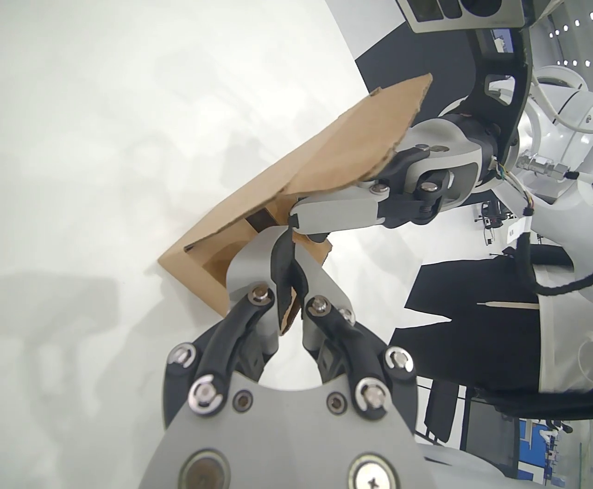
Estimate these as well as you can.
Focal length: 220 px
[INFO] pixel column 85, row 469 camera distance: 12 cm
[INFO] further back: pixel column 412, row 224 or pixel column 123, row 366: Pixel column 412, row 224
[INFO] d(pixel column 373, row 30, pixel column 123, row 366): 332 cm
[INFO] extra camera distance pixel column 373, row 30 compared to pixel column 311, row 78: 188 cm
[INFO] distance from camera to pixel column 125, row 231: 16 cm
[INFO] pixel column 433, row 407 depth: 120 cm
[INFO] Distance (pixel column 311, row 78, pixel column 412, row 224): 36 cm
